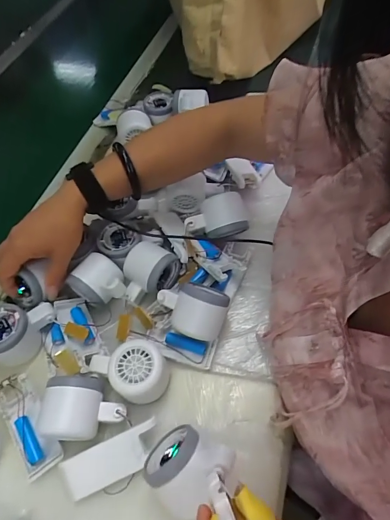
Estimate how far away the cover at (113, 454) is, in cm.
34.4
